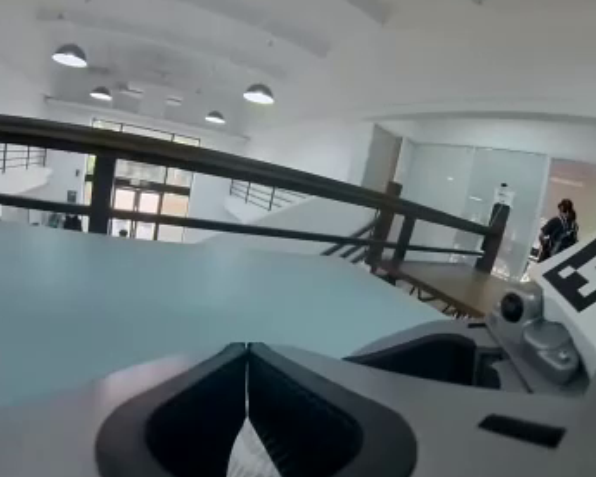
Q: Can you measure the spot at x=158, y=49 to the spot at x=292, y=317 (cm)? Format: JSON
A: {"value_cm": 538.9}
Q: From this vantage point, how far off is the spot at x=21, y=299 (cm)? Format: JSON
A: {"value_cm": 23.9}
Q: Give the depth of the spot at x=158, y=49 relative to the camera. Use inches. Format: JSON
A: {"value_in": 142.1}
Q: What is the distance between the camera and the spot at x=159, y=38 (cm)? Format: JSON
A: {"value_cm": 333.8}
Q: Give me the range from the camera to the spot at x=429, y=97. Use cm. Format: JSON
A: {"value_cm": 315.8}
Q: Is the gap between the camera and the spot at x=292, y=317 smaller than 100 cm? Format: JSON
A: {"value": true}
